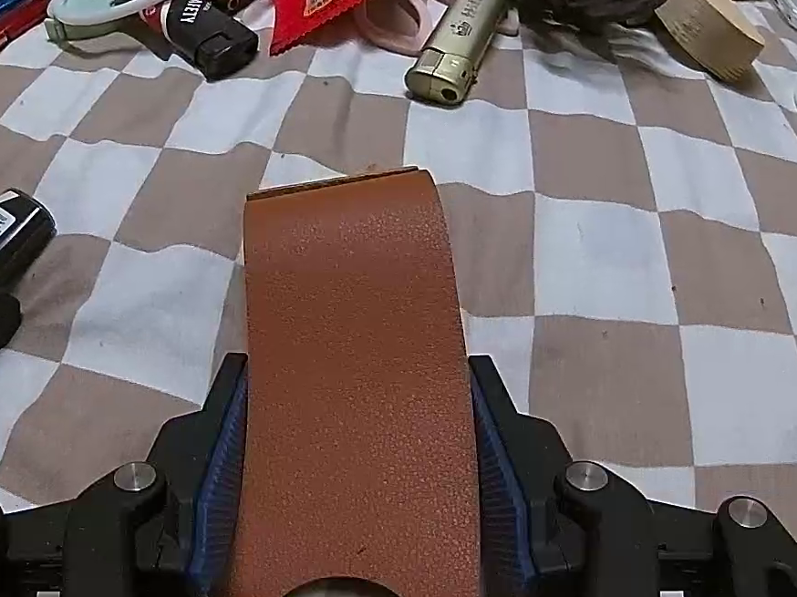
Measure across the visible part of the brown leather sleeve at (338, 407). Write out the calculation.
Physical size ≈ 4.2 cm
Edges: (248, 403), (471, 414)
Apparent size = √((471 − 248)² + (414 − 403)²) = 223 px
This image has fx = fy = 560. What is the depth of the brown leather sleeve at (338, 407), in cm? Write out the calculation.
Depth = focal length × physical size ÷ apparent size = 560 × 4.2 ÷ 223 = 10.5 cm
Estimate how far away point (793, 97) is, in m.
0.193
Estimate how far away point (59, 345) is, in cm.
12.4
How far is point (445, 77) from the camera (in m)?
0.173
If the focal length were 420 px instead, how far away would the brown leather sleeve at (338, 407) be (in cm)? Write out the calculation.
Depth = focal length × physical size ÷ apparent size = 420 × 4.2 ÷ 223 = 7.9 cm
